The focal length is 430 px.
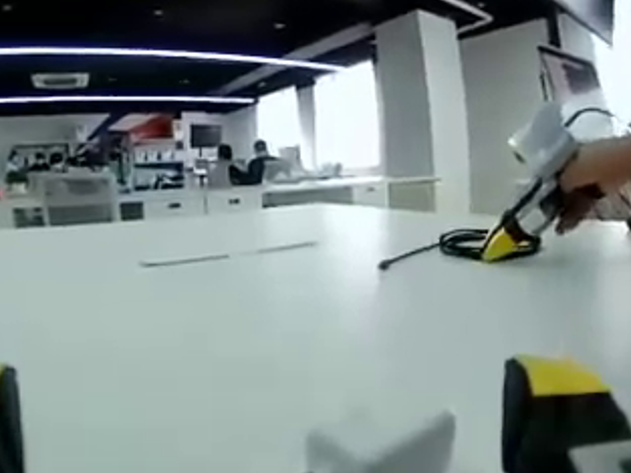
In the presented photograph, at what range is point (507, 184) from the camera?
5021 mm

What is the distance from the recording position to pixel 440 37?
4412 millimetres

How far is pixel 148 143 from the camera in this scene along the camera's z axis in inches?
223.81

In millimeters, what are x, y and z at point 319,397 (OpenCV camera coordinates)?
(4, 92, 232)

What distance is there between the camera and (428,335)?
0.310 meters

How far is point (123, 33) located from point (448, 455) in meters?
5.136

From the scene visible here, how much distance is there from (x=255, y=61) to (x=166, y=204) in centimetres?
357.8

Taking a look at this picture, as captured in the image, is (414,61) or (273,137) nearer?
(414,61)

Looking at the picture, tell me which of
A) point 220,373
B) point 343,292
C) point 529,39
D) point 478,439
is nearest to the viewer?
point 478,439

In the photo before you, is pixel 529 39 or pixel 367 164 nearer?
pixel 529 39

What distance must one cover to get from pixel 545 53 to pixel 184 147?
5627mm

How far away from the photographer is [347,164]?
586.7 cm

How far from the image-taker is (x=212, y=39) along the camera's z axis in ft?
15.518

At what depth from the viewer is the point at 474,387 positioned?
0.226 metres

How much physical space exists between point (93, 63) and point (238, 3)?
7.535 ft

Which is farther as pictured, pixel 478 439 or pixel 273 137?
pixel 273 137

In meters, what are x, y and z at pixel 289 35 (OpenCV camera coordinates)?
(-0.289, -2.547, 4.972)

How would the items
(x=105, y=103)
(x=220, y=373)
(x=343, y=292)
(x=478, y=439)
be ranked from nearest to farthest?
(x=478, y=439) → (x=220, y=373) → (x=343, y=292) → (x=105, y=103)

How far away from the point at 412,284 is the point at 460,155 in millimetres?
4579

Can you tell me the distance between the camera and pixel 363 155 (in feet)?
19.142

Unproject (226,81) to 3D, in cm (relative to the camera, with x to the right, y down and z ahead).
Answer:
(-124.8, -221.1, 569.8)

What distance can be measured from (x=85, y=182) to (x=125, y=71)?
4.010 meters

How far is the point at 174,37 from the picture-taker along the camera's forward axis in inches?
176.07
